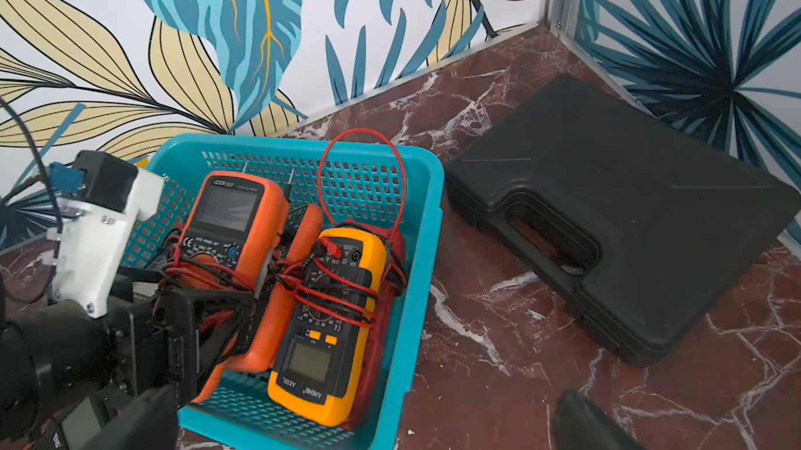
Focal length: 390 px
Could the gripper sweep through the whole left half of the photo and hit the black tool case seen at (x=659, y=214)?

no

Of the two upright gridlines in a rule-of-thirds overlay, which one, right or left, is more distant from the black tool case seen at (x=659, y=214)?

left

